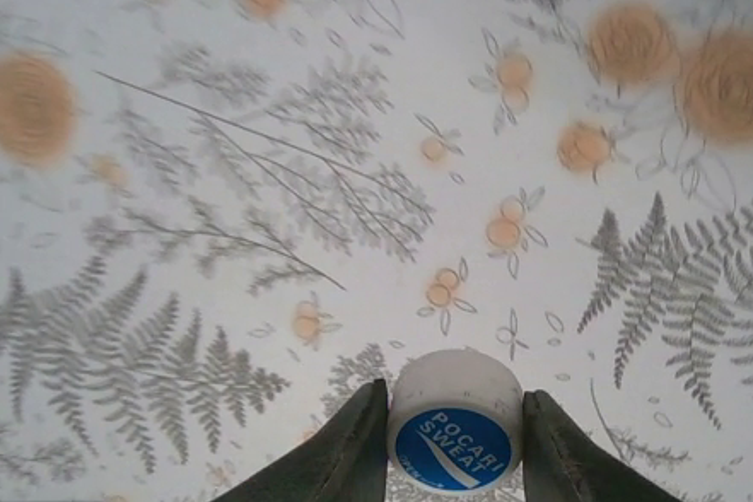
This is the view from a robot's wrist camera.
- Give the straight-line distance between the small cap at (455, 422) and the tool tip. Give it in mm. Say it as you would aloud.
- Fourteen millimetres.
